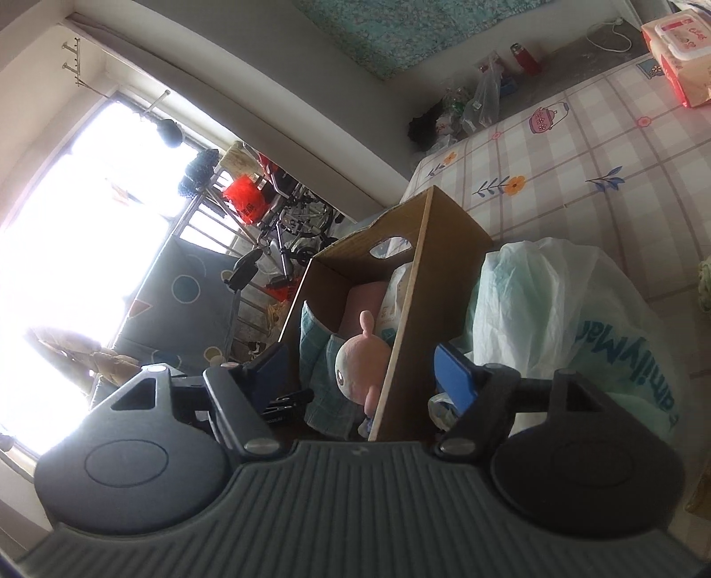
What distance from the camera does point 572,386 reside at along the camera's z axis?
0.236ft

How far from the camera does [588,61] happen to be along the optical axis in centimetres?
103.0

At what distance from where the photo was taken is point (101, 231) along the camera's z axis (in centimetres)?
200.1

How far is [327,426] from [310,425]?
2.8 centimetres

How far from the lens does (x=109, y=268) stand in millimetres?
2005

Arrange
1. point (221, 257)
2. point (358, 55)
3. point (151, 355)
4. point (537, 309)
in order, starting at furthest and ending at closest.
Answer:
1. point (221, 257)
2. point (151, 355)
3. point (358, 55)
4. point (537, 309)

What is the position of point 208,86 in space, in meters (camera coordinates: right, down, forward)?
(-0.803, -0.962, 1.435)

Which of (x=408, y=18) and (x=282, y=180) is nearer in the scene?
(x=408, y=18)

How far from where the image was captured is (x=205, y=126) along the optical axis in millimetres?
2626

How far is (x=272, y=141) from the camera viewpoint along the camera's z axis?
1631mm

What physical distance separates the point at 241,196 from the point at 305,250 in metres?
0.62

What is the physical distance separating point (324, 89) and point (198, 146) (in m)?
1.77

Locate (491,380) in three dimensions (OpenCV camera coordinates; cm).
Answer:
(3.5, 3.0, 8.2)

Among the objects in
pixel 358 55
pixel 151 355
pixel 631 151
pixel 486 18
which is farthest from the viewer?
pixel 151 355

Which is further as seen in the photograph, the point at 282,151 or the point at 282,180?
the point at 282,180

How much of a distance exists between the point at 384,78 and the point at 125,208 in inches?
84.26

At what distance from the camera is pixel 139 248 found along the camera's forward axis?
217.2 centimetres

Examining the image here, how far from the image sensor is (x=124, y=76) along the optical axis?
215.8 cm

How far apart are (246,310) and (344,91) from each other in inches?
68.90

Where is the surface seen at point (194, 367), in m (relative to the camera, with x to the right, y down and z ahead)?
(-1.229, 0.722, 2.176)

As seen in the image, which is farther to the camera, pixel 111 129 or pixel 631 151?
pixel 111 129

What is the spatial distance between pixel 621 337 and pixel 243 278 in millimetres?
2160

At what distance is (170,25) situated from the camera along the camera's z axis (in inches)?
43.66
